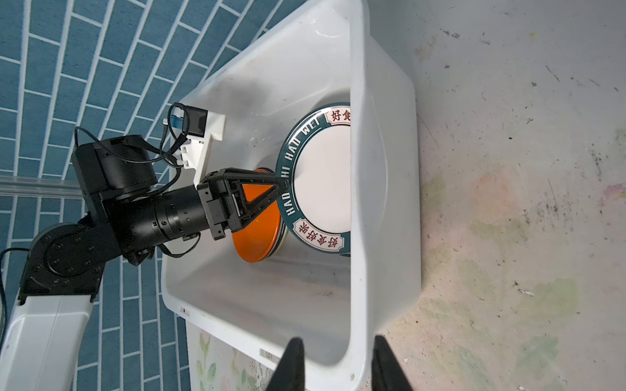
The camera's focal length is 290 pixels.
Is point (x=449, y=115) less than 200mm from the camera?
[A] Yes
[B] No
[B] No
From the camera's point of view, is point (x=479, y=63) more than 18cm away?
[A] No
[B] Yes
[B] Yes
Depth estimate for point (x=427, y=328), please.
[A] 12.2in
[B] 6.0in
[A] 12.2in
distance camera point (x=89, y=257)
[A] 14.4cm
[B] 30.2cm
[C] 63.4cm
[B] 30.2cm
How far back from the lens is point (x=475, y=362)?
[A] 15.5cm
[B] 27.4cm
[B] 27.4cm
